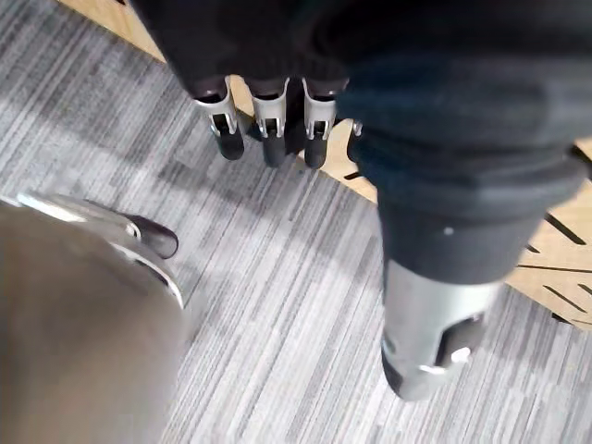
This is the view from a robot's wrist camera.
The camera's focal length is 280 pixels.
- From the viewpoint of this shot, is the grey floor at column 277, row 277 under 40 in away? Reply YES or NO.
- YES
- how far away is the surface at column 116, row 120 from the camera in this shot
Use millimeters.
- about 531 mm
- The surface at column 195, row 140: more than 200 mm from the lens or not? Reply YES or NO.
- YES
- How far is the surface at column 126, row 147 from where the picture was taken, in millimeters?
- about 537 mm
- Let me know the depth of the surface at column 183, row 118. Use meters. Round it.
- about 0.55 m
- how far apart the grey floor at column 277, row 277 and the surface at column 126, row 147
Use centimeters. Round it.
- about 39 cm
